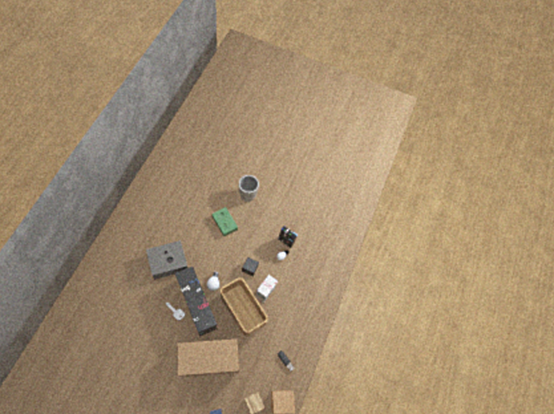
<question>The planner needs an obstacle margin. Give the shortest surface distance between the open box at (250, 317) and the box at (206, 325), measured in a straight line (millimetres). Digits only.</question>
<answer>36</answer>
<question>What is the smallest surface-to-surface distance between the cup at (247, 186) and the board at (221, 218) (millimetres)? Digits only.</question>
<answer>50</answer>
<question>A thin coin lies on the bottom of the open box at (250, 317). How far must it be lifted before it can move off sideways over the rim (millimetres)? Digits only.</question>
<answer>55</answer>
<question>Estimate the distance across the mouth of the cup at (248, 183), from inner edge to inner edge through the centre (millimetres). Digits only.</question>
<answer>46</answer>
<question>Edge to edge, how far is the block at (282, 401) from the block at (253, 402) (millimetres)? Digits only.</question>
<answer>16</answer>
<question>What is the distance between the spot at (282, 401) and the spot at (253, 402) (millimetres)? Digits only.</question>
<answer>65</answer>
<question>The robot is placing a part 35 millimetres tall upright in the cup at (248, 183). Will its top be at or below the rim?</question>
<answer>yes</answer>
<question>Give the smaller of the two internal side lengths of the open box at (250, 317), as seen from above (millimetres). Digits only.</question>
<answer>56</answer>
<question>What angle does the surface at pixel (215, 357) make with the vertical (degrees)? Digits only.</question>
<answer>90</answer>
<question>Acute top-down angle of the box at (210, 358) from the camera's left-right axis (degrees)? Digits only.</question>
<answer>6</answer>
